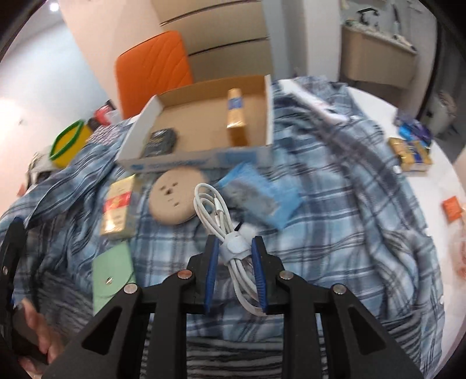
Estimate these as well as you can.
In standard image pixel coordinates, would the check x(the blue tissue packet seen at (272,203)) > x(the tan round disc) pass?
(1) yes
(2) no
(1)
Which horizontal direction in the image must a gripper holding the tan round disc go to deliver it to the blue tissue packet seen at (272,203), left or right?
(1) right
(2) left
(1)
